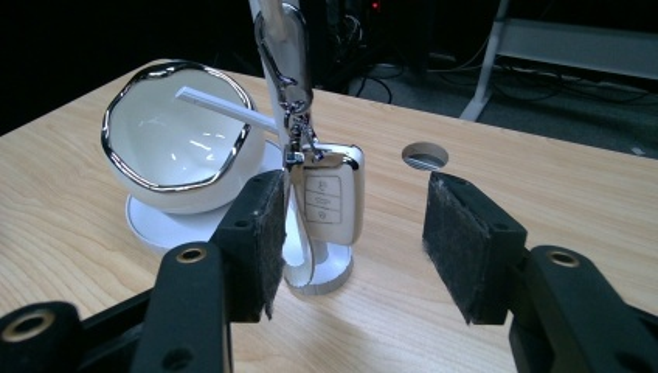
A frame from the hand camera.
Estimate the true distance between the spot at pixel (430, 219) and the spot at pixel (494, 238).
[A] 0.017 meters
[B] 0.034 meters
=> B
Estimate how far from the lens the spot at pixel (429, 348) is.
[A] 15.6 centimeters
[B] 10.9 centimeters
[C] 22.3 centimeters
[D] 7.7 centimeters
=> C
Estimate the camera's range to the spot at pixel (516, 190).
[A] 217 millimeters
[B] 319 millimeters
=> B
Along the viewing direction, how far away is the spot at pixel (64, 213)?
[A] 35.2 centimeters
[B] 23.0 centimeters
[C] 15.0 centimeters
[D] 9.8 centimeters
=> A
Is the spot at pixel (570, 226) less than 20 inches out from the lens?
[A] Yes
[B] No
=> A
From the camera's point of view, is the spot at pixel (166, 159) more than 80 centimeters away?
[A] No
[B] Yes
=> A
